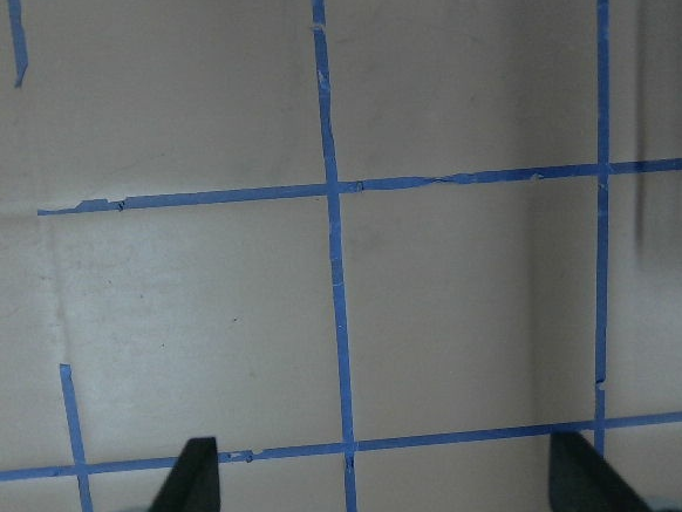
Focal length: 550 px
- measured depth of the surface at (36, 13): 43.3 cm.
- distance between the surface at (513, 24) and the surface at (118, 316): 41.9 cm.
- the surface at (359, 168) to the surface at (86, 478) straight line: 37.7 cm.
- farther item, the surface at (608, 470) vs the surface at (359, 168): The surface at (359, 168).
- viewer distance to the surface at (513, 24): 45.1 cm.
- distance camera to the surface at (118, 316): 47.7 cm.
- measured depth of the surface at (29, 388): 48.4 cm.
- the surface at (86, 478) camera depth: 50.1 cm.
